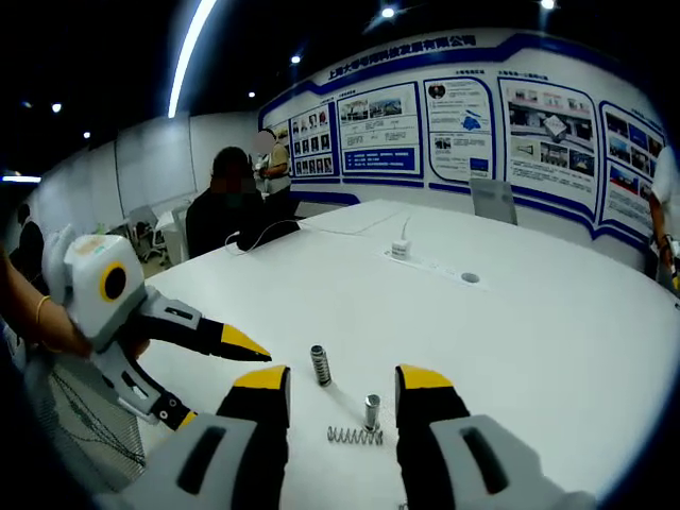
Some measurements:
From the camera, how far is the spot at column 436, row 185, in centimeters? 205.8
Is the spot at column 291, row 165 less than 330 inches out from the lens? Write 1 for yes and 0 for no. 1
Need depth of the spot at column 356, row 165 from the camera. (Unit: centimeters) 269.3
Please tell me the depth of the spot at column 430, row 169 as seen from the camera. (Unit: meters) 2.023
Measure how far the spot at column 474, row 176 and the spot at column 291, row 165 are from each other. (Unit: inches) 120.6
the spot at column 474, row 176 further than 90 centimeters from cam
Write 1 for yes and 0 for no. 1
